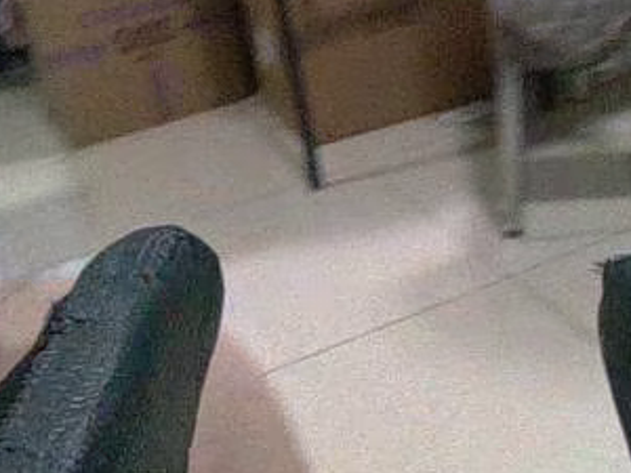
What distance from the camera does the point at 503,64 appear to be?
1.263m

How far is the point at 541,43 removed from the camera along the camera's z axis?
3.963 ft

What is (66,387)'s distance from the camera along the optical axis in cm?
6.9

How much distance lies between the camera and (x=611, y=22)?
3.884 ft

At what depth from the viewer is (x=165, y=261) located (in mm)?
91
